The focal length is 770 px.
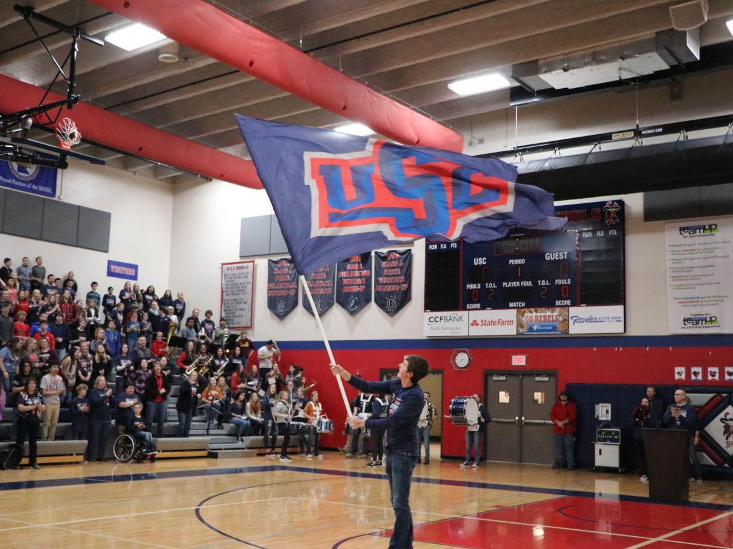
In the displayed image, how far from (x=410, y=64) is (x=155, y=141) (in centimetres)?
738

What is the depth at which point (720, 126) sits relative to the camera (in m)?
17.6

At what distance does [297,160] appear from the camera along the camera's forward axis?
7559mm

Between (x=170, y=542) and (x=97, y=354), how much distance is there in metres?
11.0

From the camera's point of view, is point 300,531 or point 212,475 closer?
point 300,531

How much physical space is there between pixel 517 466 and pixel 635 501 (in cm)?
635

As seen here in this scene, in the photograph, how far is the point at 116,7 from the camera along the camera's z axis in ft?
41.0

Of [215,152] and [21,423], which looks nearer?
[21,423]

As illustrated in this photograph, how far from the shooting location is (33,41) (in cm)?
1665

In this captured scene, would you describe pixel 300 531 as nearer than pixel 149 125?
Yes

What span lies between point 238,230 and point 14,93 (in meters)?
10.2

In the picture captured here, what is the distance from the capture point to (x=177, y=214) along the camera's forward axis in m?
27.5

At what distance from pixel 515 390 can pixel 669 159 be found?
7.25 m

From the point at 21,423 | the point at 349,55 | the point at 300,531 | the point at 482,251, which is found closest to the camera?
the point at 300,531

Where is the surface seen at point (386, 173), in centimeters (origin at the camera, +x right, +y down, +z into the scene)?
(22, -109, 836)

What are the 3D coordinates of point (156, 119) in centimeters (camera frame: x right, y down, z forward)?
(-590, -437, 2169)

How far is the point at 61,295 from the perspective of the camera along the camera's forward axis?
21.1 m

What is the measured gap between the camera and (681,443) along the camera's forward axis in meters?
12.6

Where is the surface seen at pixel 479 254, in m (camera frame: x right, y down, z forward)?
(3.04, -0.55, 20.98)

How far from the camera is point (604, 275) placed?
19.2 metres

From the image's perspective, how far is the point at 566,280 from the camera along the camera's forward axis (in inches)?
771

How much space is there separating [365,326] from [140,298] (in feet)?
22.3

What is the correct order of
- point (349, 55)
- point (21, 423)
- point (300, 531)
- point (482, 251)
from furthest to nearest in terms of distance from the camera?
point (482, 251) → point (349, 55) → point (21, 423) → point (300, 531)
